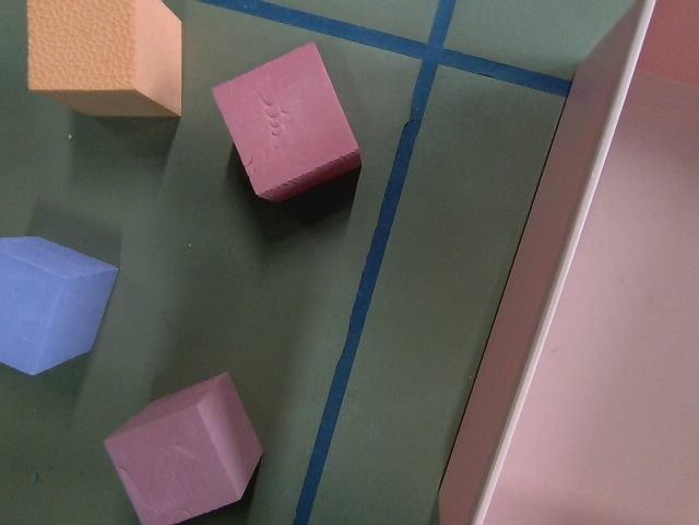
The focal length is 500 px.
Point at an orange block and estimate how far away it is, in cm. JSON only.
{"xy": [105, 59], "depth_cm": 26.8}
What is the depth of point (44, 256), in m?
0.300
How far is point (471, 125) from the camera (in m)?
0.318
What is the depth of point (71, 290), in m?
0.289
